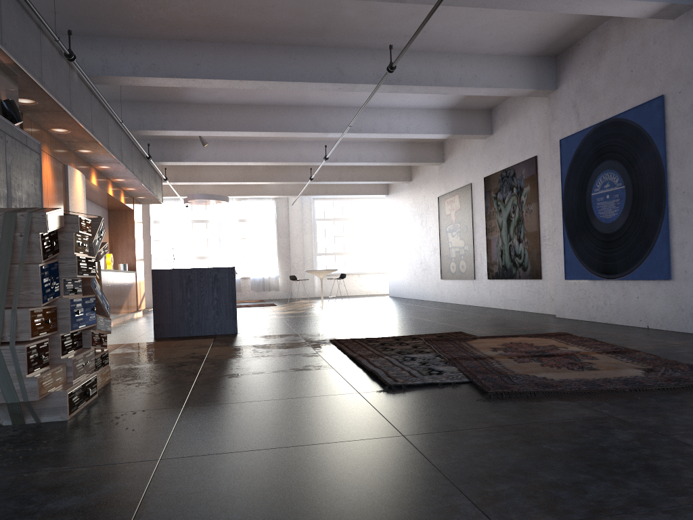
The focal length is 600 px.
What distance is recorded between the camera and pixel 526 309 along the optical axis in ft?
35.4

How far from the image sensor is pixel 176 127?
35.1ft

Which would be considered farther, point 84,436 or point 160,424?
point 160,424

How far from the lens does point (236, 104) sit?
10.9 m

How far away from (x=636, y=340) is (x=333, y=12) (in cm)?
512

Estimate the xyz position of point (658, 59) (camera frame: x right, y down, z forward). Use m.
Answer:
(3.30, -2.46, 6.91)

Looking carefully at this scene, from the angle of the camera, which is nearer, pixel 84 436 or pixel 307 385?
pixel 84 436

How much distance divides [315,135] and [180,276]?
4302 mm

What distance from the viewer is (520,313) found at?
34.4ft

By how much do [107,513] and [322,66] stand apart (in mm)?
7328

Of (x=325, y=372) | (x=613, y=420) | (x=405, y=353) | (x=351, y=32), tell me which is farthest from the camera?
(x=351, y=32)

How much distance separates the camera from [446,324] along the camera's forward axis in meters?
8.77

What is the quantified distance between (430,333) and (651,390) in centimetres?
404

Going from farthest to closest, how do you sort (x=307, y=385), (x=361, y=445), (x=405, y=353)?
(x=405, y=353) > (x=307, y=385) > (x=361, y=445)

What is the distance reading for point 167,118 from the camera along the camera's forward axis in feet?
35.0

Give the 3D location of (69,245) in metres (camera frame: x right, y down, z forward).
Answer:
(-1.98, -0.18, 3.92)

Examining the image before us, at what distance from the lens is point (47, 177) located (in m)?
7.46

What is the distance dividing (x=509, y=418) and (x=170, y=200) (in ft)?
66.7

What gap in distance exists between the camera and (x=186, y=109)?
35.2 feet

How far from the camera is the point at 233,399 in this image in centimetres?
386

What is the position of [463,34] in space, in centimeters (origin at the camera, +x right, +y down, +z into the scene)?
(123, -322, 808)

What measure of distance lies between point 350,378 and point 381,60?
18.2ft

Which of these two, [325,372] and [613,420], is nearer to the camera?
[613,420]
